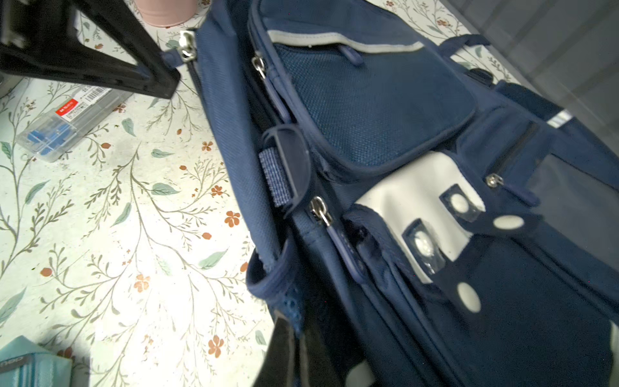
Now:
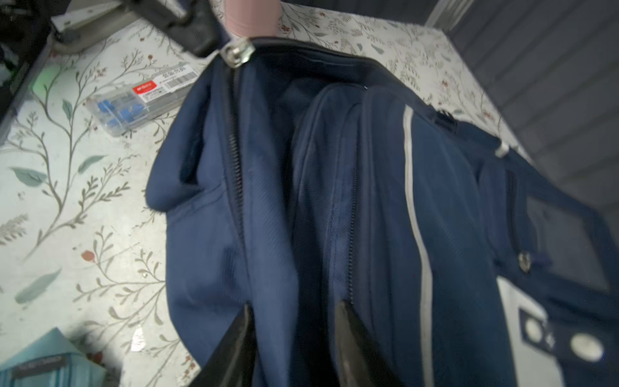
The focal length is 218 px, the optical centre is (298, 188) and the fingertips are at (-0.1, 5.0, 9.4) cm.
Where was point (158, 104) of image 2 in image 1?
[84, 119]
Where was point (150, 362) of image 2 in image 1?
[113, 346]
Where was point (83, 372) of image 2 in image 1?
[46, 365]
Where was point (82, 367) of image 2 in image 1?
[46, 361]
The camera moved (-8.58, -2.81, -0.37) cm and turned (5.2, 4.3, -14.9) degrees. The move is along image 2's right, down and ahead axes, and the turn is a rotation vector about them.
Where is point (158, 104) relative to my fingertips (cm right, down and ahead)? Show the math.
Same point in image 1: (84, 119)
Lens distortion: small
Corrected for the turn = (84, 119) rotated by (-5.2, -4.3, 14.9) degrees = (83, 79)
Parallax in x = 83 - 158 = -75 px
Pixels from centre = 83 - 298 = -215 px
Depth = (focal length × move right - pixels from centre × move ahead) / parallax = (218 × (-8.58) - (-215) × (-0.37)) / (-75) = (-1870.44 - 79.55) / (-75) = -1949.99 / (-75) = 26.0 cm
Right of the camera ≈ -16.7 cm
Down from the camera ≈ -9.4 cm
Offset = (right, down, depth) - fingertips = (-16.7, -9.4, 26.0) - (-0.1, 5.0, 9.4) = (-16.6, -14.4, 16.6) cm
If I closed now, would that point be between the fingertips? no
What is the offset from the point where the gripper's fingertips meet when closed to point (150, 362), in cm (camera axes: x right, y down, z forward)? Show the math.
Same point in image 1: (113, 346)
Lens distortion: small
Corrected for the turn = (113, 346) rotated by (-5.2, -4.3, 14.9) degrees = (25, 328)
Parallax in x = 25 - 150 = -125 px
Pixels from centre = 25 - 298 = -273 px
Depth = (focal length × move right - pixels from centre × move ahead) / parallax = (218 × (-8.58) - (-273) × (-0.37)) / (-125) = (-1870.44 - 101.01) / (-125) = -1971.45 / (-125) = 15.8 cm
Right of the camera ≈ -10.8 cm
Down from the camera ≈ 11.9 cm
Offset = (right, down, depth) - fingertips = (-10.8, 11.9, 15.8) - (-0.1, 5.0, 9.4) = (-10.7, 6.9, 6.4) cm
If I closed now, would that point be between the fingertips? no
